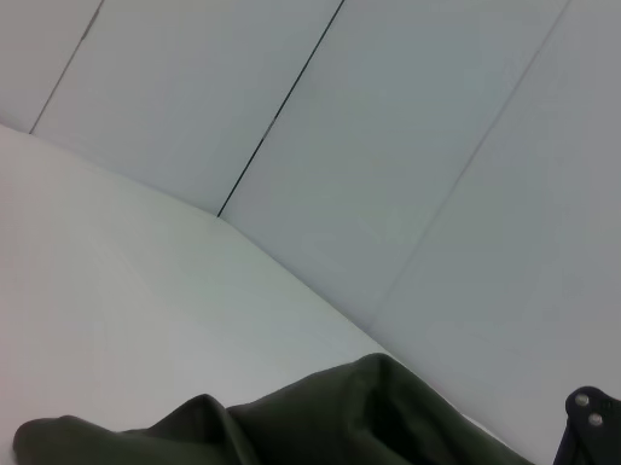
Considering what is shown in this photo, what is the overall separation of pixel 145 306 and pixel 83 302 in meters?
0.079

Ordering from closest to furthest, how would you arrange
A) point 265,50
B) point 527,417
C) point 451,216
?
1. point 527,417
2. point 451,216
3. point 265,50

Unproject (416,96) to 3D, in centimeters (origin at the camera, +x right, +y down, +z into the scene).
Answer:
(16.7, -21.7, 117.0)

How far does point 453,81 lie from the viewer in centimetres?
113.8

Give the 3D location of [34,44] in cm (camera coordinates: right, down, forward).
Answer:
(-36.8, -25.2, 98.5)

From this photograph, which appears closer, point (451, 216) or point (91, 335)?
point (91, 335)

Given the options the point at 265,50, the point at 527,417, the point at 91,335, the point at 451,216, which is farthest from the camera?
the point at 265,50

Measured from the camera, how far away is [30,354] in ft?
1.344

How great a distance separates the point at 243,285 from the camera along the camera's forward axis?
0.900 meters

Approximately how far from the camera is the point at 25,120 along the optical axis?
3.347ft

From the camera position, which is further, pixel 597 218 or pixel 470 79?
pixel 470 79

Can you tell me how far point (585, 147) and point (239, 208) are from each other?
0.599 meters

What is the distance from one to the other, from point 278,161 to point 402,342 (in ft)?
1.368

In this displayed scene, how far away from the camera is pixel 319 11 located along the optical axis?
128.6 centimetres

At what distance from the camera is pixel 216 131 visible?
1252mm

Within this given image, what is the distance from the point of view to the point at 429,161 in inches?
44.17

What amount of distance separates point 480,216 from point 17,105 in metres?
0.657

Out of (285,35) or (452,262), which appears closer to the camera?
(452,262)

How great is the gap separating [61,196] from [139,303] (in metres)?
0.259

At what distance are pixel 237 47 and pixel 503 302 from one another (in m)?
0.590

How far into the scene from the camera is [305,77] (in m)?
1.313

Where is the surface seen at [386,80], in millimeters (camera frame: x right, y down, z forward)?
(124, -251, 1214)

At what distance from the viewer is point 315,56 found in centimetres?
131.0
